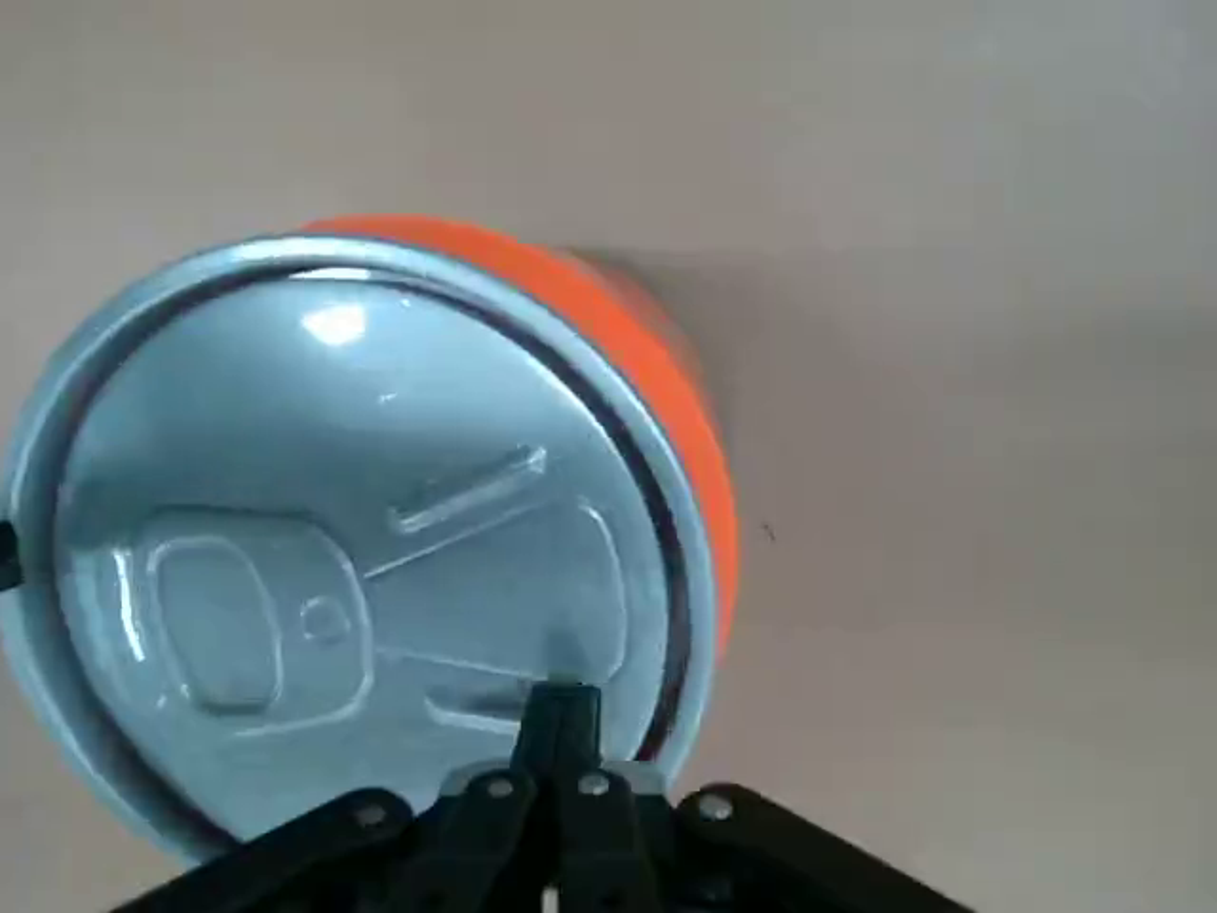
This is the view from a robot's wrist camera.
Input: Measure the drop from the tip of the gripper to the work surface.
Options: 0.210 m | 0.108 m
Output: 0.210 m
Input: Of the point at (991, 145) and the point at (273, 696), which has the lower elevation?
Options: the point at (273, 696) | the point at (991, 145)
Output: the point at (991, 145)
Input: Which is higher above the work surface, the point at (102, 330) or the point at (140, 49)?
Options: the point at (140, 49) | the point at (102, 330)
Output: the point at (102, 330)
